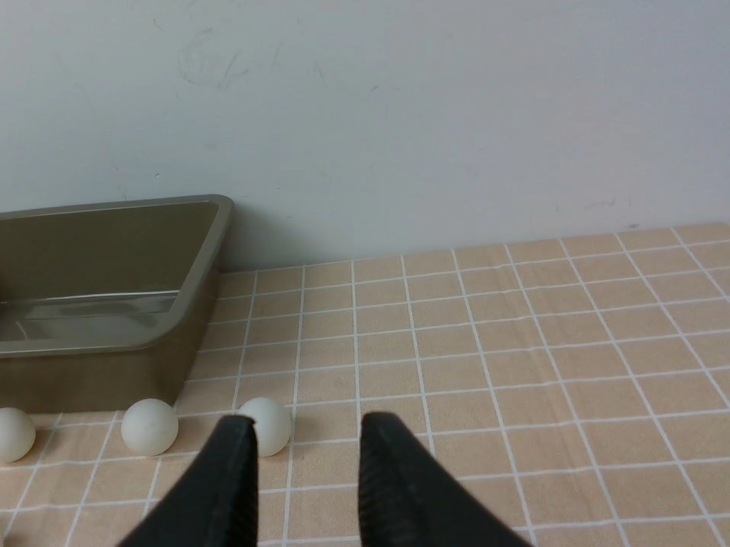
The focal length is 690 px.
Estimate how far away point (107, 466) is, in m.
0.497
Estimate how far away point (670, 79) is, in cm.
55.6
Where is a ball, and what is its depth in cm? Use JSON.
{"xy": [148, 428], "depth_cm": 47.8}
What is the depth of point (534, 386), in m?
0.488
